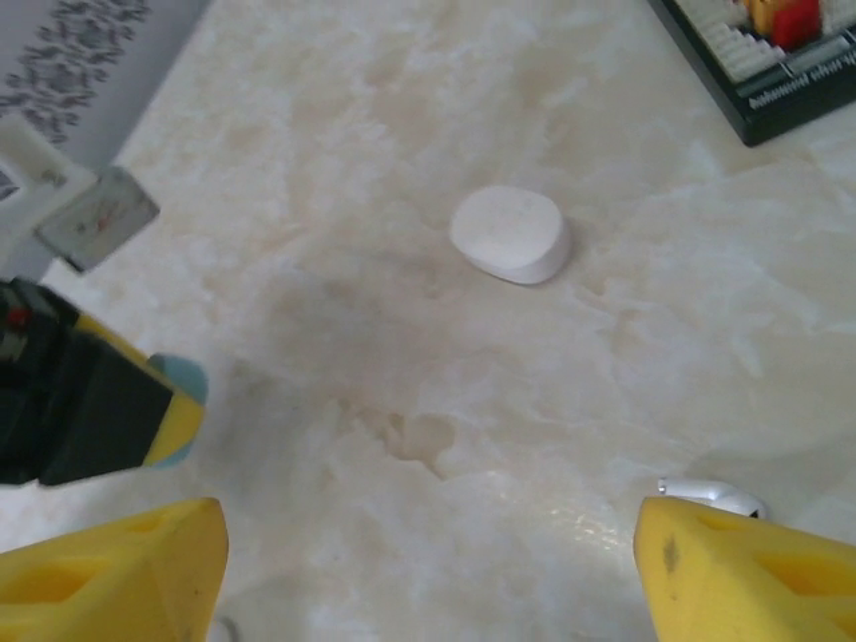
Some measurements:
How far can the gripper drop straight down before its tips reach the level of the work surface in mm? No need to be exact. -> ~134 mm
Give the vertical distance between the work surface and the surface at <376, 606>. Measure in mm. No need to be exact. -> ~0 mm
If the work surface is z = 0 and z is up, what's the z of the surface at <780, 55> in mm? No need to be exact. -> ~17 mm
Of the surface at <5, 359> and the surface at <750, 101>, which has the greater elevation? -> the surface at <5, 359>
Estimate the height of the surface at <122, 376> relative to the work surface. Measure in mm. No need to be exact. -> ~107 mm
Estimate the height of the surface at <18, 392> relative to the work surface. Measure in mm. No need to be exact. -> ~138 mm
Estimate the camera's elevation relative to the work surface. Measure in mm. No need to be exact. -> ~221 mm
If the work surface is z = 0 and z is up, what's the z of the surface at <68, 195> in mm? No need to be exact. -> ~151 mm
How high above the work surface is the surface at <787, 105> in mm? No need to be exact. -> ~15 mm
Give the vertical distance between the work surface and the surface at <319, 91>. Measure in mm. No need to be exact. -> ~0 mm
